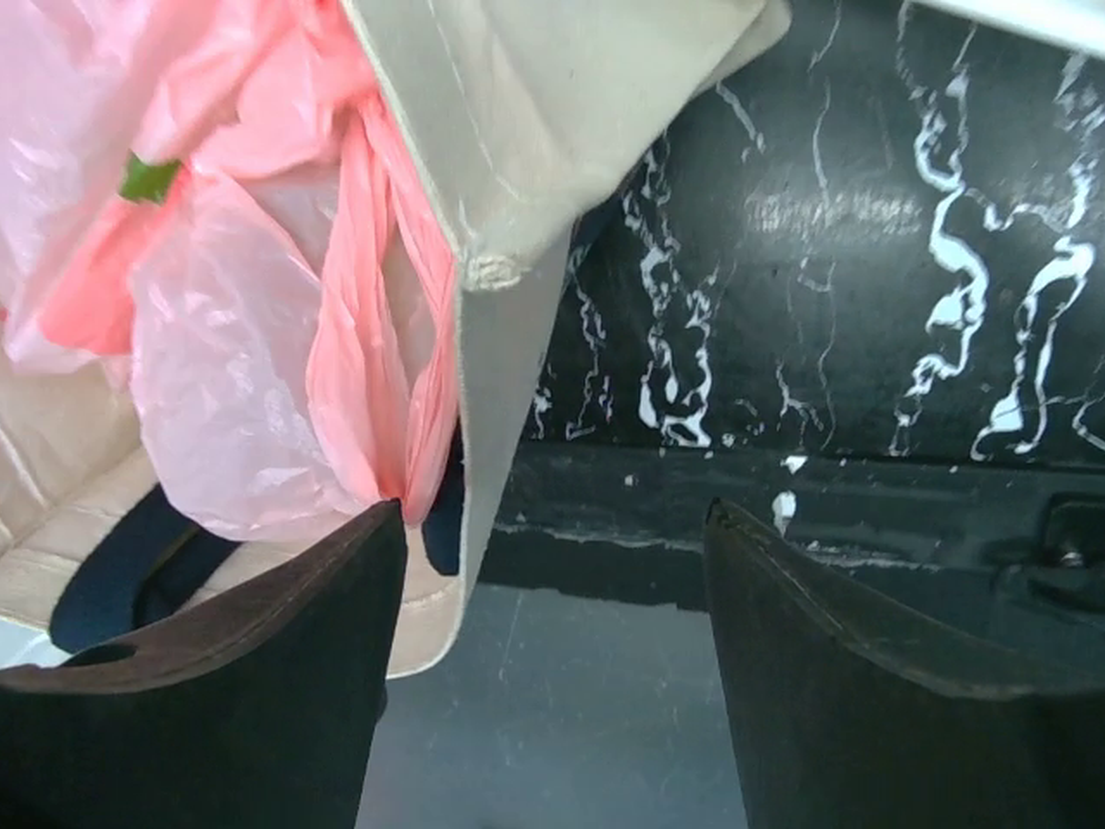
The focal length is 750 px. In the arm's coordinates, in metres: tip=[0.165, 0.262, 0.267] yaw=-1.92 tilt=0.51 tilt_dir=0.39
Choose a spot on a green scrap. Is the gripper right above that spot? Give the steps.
Green scrap: pixel (145, 175)
Spot straight below the gripper: (738, 221)
Offset right in the picture: about -0.132 m
Offset up in the picture: about 0.051 m
Picture right, in the arm's axes = (cos(yaw), sin(yaw)) = (cos(-1.92), sin(-1.92)) = (-0.342, -0.940)
Picture up, in the arm's axes = (-sin(yaw), cos(yaw)) = (0.940, -0.342)
Move = offset right * picture right + offset up * picture up = -0.132 * (-0.342, -0.940) + 0.051 * (0.940, -0.342) = (0.093, 0.107) m
Target = tip + move = (0.165, 0.262) + (0.093, 0.107) = (0.258, 0.369) m
Distance to move = sqrt(0.093^2 + 0.107^2) = 0.142 m
Lined up (within 0.02 m)? 0.142 >= 0.02, so no
